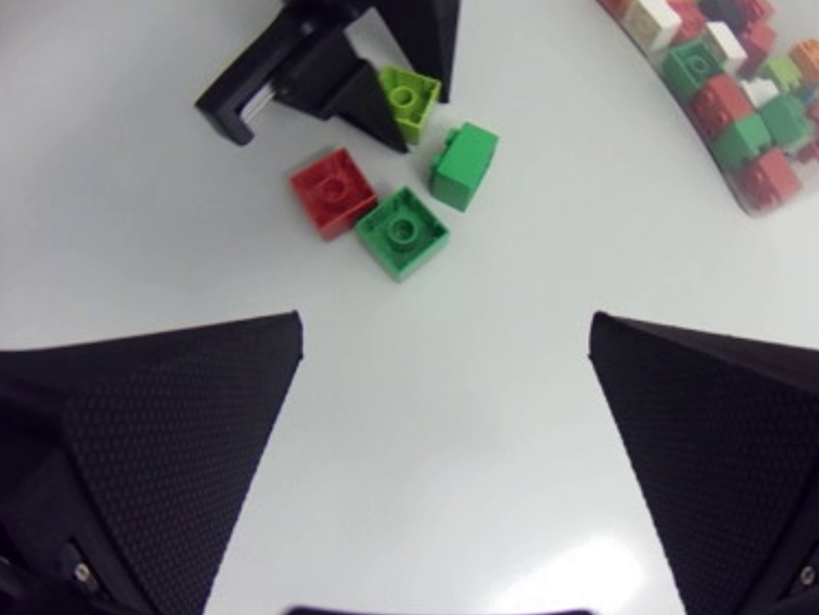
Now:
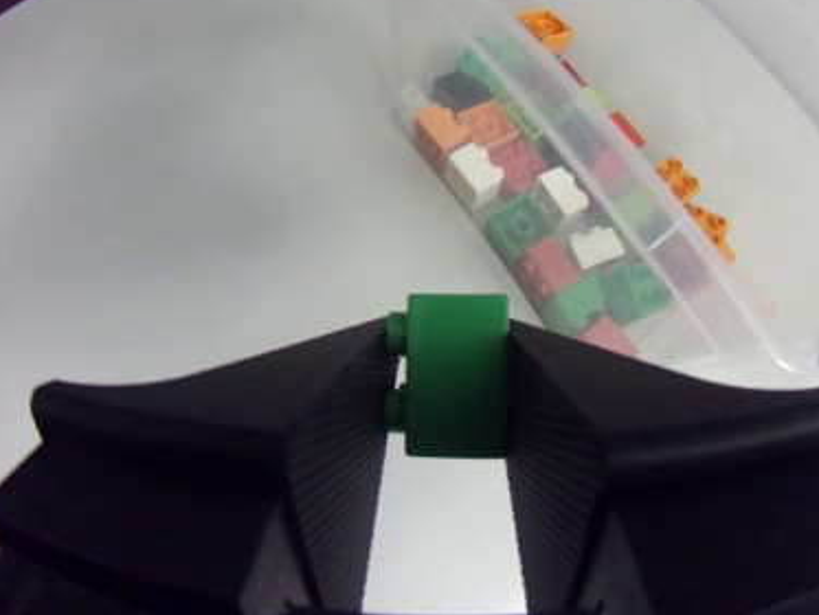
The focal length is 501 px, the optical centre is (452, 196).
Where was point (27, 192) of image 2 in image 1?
[164, 11]
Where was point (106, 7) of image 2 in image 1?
out of view
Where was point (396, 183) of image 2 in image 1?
[571, 26]
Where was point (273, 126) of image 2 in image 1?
out of view
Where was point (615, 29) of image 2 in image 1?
out of view
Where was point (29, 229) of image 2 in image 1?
[166, 43]
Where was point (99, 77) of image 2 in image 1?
out of view
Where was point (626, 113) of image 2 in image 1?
[765, 2]
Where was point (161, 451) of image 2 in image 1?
on the gripper
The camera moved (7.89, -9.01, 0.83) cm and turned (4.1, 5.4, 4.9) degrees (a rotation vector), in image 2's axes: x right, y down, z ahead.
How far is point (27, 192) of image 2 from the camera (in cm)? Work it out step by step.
Same point in image 1: (164, 11)
Lens distortion: too large to triangulate
Estimated depth ≈ 28.0 cm
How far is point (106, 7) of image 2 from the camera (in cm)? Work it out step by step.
Same point in image 1: out of view, so can't triangulate
Estimated depth ≈ 38.1 cm
